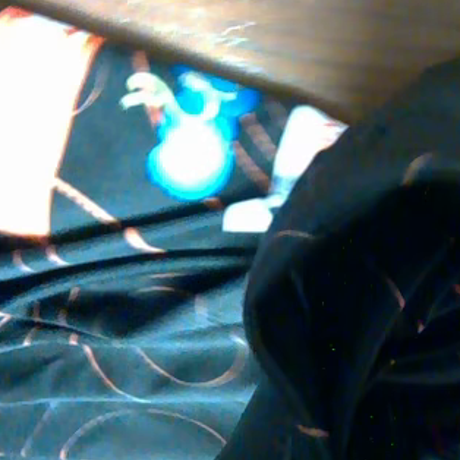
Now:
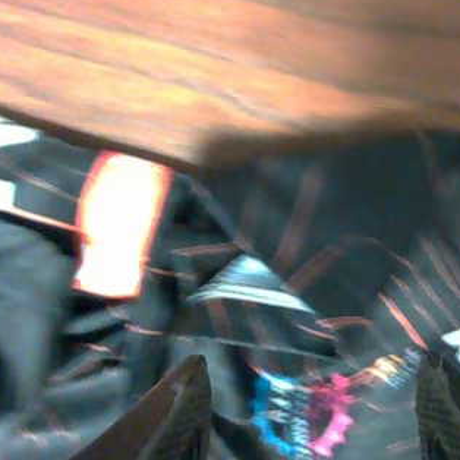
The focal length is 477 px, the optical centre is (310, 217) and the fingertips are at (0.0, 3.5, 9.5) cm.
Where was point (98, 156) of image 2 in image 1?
out of view
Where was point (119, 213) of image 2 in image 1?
[24, 115]
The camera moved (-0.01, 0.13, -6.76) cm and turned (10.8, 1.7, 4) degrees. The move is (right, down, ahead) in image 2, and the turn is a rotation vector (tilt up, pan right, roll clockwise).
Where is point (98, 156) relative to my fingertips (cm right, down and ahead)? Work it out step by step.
Same point in image 1: out of view, so can't triangulate
Depth: about 18.8 cm
Right of the camera = (x - centre x) * depth / focal length = (98 - 310) * 18.8 / 477 = -8.4 cm
Down from the camera = (y - centre y) * depth / focal length = (156 - 217) * 18.8 / 477 = -2.4 cm
From the fingertips = (right, down, depth) - fingertips = (-8.4, -2.4, 18.8) - (0.0, 3.5, 9.5) = (-8.4, -5.9, 9.3) cm
Between the fingers? no
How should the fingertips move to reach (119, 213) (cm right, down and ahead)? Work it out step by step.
Same point in image 1: (24, 115)
Lens distortion: small
With the camera's turn undone = (24, 115) rotated by (-10.8, -1.7, -4) degrees = (7, 226)
Shift in x = 7 - 119 = -112 px
Pixels from centre = 7 - 310 = -303 px
Depth = (focal length * move right - pixels from centre * move ahead) / shift = (477 * (-0.01) - (-303) * (-6.76)) / (-112) = (-4.77 - 2048.28) / (-112) = -2053.05 / (-112) = 18.3 cm
Right of the camera = (x - centre x) * depth / focal length = (119 - 310) * 18.3 / 477 = -7.3 cm
Down from the camera = (y - centre y) * depth / focal length = (213 - 217) * 18.3 / 477 = -0.2 cm
From the fingertips = (right, down, depth) - fingertips = (-7.3, -0.2, 18.3) - (0.0, 3.5, 9.5) = (-7.3, -3.7, 8.8) cm
Between the fingers? no
